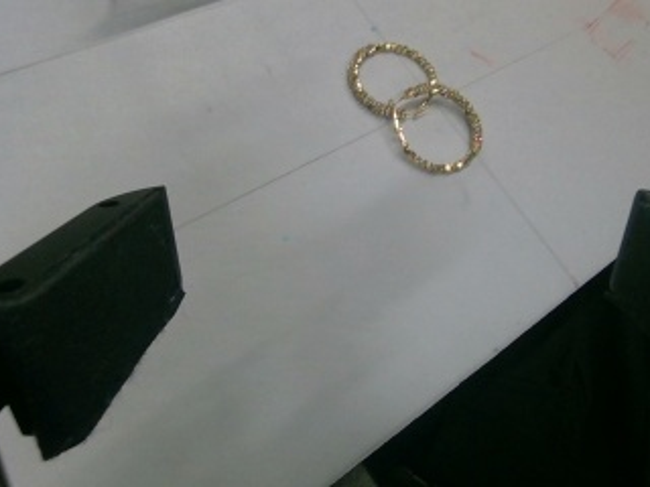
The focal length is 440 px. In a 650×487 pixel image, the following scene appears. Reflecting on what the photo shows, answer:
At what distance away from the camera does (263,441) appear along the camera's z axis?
0.489 feet

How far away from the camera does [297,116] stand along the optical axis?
0.195m

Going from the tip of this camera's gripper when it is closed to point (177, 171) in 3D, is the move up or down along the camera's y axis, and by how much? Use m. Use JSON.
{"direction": "up", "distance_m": 0.024}

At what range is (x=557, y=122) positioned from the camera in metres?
0.211

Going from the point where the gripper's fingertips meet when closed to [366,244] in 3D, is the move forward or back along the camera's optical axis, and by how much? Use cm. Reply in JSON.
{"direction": "forward", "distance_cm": 7.1}

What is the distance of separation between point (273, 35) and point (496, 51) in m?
0.114

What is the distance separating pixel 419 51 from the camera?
0.710 feet

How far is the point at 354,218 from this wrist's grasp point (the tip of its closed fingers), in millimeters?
75

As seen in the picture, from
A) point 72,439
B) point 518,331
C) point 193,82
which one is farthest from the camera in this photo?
point 193,82

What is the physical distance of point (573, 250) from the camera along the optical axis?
0.613 feet

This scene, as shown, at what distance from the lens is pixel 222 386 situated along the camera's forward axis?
154 mm

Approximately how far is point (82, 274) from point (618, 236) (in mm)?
212

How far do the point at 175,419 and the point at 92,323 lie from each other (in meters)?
0.094

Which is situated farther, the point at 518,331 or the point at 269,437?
the point at 518,331

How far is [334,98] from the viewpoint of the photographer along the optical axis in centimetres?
20.1

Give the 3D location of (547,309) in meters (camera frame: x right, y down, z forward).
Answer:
(0.093, 0.028, 0.176)

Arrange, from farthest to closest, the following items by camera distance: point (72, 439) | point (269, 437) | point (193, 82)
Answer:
1. point (193, 82)
2. point (269, 437)
3. point (72, 439)

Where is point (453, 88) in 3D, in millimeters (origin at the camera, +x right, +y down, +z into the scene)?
(63, -76, 211)

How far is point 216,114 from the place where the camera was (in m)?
0.191

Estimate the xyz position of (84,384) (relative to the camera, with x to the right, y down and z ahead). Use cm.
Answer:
(-3.5, 2.1, 6.8)

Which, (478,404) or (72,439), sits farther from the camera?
(478,404)

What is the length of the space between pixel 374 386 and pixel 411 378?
0.014 m

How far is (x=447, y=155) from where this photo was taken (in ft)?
0.645

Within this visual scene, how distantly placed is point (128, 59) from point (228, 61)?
0.135 feet

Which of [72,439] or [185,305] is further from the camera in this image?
[185,305]

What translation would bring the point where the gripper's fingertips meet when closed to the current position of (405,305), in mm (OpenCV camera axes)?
(17, 29, 64)

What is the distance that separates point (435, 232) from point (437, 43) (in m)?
0.105
